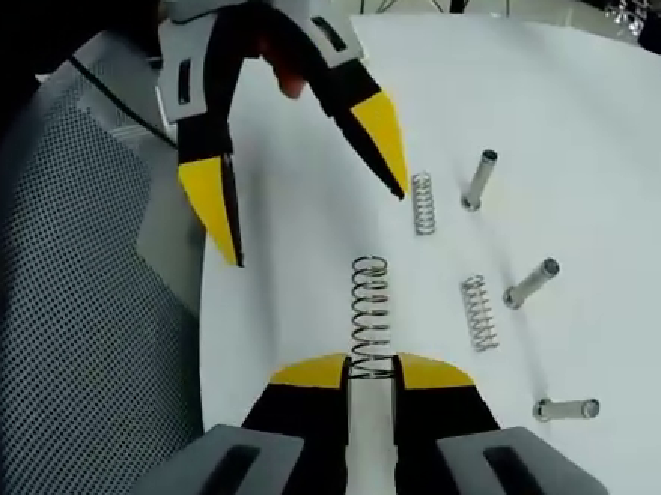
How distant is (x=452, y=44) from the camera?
1.202 feet

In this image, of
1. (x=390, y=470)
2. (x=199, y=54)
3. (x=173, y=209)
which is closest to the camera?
(x=199, y=54)

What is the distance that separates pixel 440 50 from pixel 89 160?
0.43 metres

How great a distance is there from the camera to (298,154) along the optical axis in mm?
286

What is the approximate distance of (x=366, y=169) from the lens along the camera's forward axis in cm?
26.9

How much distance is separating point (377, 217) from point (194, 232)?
0.553ft

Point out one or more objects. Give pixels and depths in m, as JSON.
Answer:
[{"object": "spring", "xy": [371, 310], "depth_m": 0.211}]

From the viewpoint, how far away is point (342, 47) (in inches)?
5.27

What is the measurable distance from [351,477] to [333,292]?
0.13 m

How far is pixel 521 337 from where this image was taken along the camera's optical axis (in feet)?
0.61

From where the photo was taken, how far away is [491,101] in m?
0.30

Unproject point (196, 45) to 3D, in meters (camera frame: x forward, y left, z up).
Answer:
(0.123, 0.068, 0.096)

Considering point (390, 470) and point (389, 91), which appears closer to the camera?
point (390, 470)

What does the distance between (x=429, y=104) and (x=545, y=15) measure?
9.952ft

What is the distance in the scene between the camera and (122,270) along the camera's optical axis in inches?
7.94

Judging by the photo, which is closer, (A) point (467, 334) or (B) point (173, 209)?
(A) point (467, 334)

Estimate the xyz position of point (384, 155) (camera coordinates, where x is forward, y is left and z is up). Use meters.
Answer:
(0.140, -0.025, 0.042)

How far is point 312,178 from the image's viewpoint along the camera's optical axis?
0.27 m
